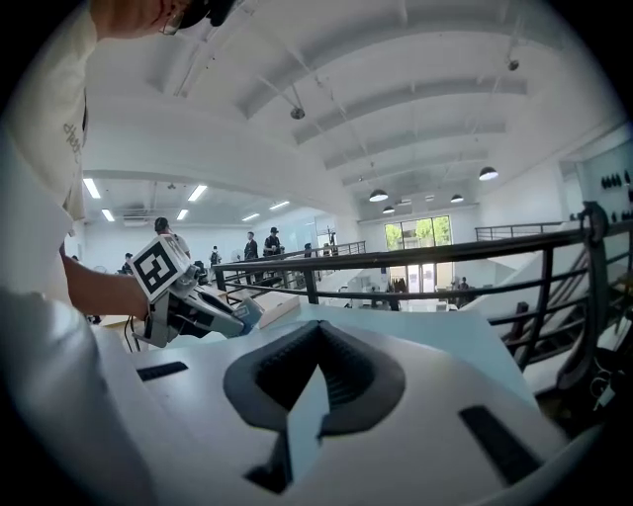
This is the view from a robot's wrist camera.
### Which one is less deep in the scene, point (269, 137) or point (366, 222)?
In this photo, of point (269, 137) and point (366, 222), the one closer to the camera is point (269, 137).

### Does the camera see point (339, 126) from a shorter distance than point (316, 148)? Reply YES or NO.
YES.

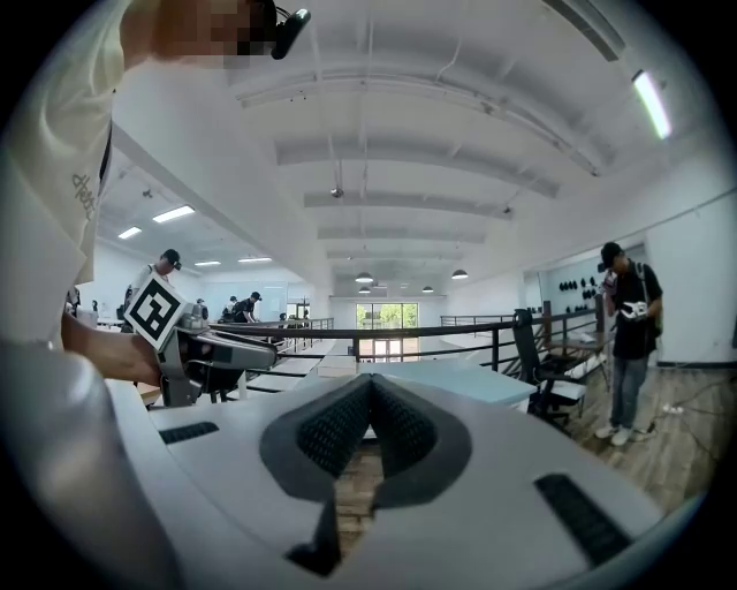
### Which one is less deep in the scene, point (527, 263) or point (470, 300)?
In this photo, of point (527, 263) and point (470, 300), the one closer to the camera is point (527, 263).

### Does the camera see point (220, 277) from a shorter distance than point (432, 302)? Reply YES or NO.
YES.

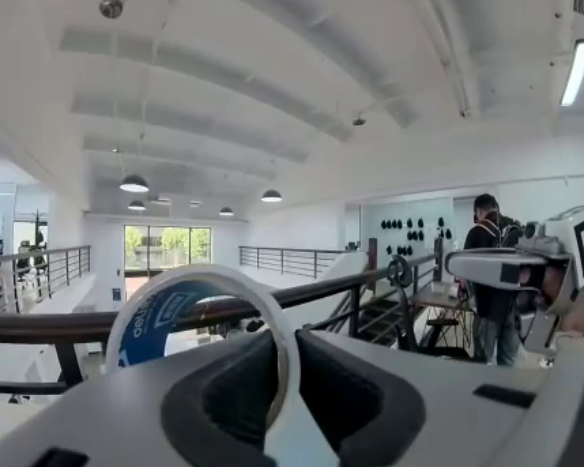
### Which one is less deep in the scene, point (200, 83) or point (369, 131)?
In this photo, of point (200, 83) and point (369, 131), the one closer to the camera is point (200, 83).

### Does the camera see point (415, 169) from a shorter distance than point (304, 260)? Reply YES or NO.
YES.

